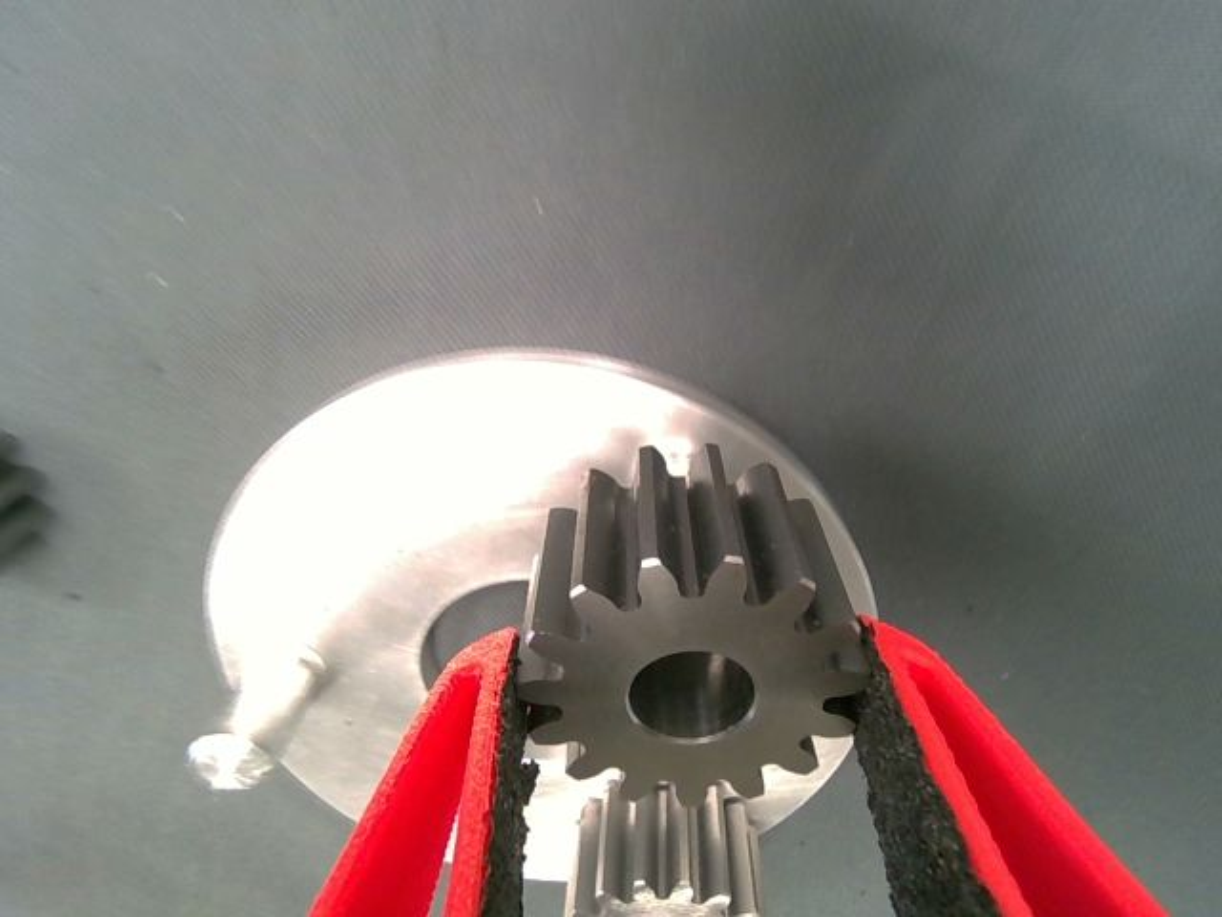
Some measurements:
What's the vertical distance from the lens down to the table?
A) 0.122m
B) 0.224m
A)
